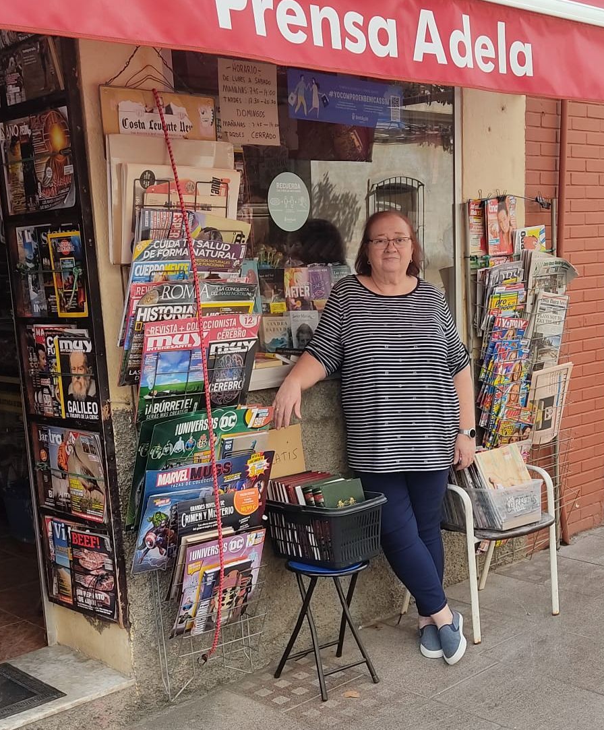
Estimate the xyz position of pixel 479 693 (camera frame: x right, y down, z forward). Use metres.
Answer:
(0.73, 1.35, 3.80)

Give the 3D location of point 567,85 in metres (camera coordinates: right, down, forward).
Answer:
(1.14, -1.20, 3.89)

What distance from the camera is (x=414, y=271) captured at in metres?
4.31

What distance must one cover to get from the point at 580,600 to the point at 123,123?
3.30 m

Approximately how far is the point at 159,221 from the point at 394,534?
1688 mm

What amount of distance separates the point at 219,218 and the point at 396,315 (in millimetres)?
936

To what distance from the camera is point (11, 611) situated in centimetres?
444

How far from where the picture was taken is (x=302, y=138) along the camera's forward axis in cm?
431

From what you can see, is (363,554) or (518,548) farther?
(518,548)

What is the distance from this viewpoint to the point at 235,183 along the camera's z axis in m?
3.76

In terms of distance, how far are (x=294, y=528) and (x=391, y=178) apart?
6.42ft

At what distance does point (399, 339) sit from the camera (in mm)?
4069

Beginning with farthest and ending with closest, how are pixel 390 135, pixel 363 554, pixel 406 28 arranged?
pixel 390 135 > pixel 363 554 > pixel 406 28

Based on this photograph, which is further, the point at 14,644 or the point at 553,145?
the point at 553,145

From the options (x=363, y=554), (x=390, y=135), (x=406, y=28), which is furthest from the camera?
(x=390, y=135)

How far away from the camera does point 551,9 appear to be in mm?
3747

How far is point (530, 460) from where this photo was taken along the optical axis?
5.32m

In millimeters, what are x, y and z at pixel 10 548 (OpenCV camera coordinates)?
(-1689, 1062, 5421)

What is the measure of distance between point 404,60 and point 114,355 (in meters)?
1.52

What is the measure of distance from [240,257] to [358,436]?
103 cm

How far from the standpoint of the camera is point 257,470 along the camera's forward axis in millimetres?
3689

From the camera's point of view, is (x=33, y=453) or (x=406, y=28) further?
(x=33, y=453)

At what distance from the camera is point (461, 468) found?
4357 mm
